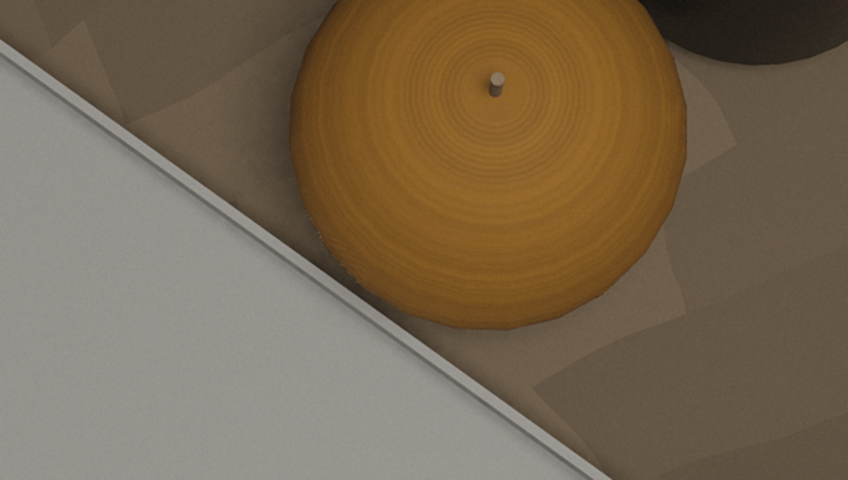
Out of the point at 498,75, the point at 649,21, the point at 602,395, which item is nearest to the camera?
the point at 498,75

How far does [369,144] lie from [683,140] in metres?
0.067

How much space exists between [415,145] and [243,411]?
0.310ft

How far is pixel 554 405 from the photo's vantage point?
0.420 m

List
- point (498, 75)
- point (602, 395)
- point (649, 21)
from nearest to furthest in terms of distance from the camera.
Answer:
point (498, 75), point (649, 21), point (602, 395)

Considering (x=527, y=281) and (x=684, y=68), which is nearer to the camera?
(x=527, y=281)

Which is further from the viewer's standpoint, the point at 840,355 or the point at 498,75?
the point at 840,355

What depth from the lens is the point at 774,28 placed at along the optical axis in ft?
1.291

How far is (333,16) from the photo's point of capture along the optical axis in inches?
14.80

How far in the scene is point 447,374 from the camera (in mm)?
406

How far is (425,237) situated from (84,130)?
4.23 inches

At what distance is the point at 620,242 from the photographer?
36.7 cm

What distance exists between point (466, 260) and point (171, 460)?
9.8 centimetres

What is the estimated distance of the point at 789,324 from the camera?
42.3cm

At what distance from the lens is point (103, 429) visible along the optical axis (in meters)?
0.416

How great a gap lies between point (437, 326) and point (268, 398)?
42 millimetres

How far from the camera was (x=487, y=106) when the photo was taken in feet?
1.152

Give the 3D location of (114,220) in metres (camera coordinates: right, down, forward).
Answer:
(-0.071, -0.004, 0.423)

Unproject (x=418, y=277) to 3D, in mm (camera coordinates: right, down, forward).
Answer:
(-1, 7, 365)

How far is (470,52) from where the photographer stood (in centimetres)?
35.3

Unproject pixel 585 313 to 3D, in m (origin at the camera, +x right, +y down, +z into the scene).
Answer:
(0.037, 0.017, 0.423)

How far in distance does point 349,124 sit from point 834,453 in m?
0.143
